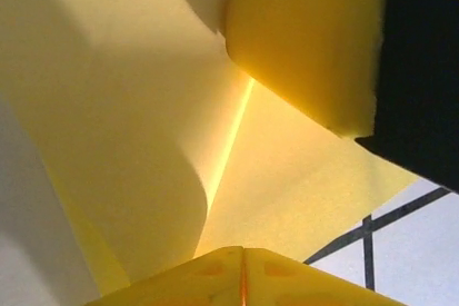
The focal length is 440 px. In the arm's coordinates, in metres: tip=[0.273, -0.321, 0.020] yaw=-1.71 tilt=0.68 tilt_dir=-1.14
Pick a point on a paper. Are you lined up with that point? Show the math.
Paper: pixel (106, 61)
Going straight down, the gripper lands at: (216, 250)
Offset right in the image: about -0.025 m
Offset up in the image: about 0.044 m
Image right, in the arm's axes = (cos(yaw), sin(yaw)) = (cos(-1.71), sin(-1.71)) = (-0.139, -0.990)
Image up, in the arm's axes = (-sin(yaw), cos(yaw)) = (0.990, -0.139)
Move = offset right * image right + offset up * image up = -0.025 * (-0.139, -0.990) + 0.044 * (0.990, -0.139) = (0.047, 0.019) m
Target = tip + move = (0.273, -0.321) + (0.047, 0.019) = (0.320, -0.302) m
Distance to move = sqrt(0.047^2 + 0.019^2) = 0.051 m
Lined up (within 0.02 m)? 0.051 >= 0.02, so no
